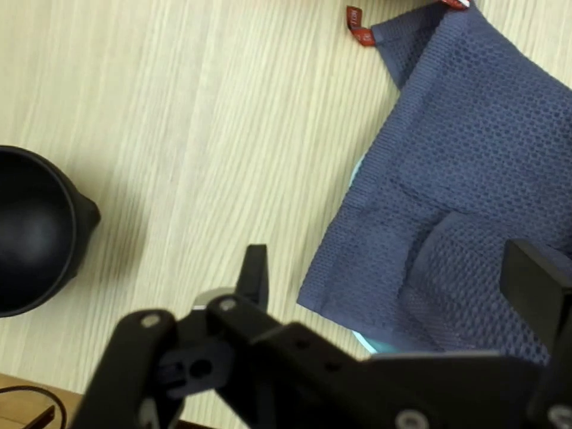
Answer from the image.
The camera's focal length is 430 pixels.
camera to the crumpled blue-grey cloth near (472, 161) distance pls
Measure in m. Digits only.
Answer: 0.307
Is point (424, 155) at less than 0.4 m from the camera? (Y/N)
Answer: Y
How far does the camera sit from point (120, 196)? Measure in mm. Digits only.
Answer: 372
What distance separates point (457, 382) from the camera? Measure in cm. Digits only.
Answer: 8.6
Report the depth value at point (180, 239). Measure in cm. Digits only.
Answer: 36.5
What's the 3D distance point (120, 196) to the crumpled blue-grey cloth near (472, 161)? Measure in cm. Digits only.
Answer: 28.2
